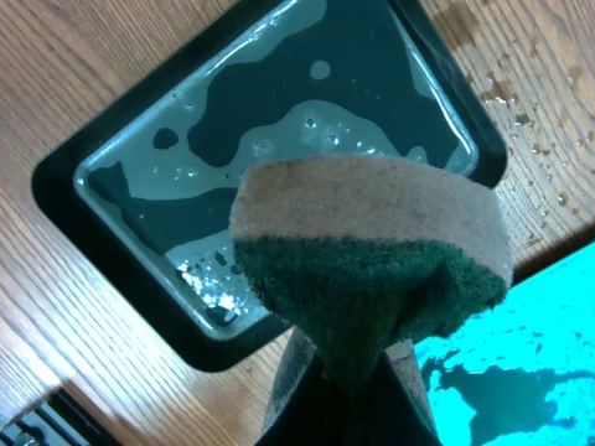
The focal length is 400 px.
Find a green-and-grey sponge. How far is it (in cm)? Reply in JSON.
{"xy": [373, 255], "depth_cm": 6.6}
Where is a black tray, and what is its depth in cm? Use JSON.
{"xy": [345, 66], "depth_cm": 27.8}
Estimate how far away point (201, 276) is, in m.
0.31
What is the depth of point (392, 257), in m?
0.07
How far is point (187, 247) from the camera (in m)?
0.30
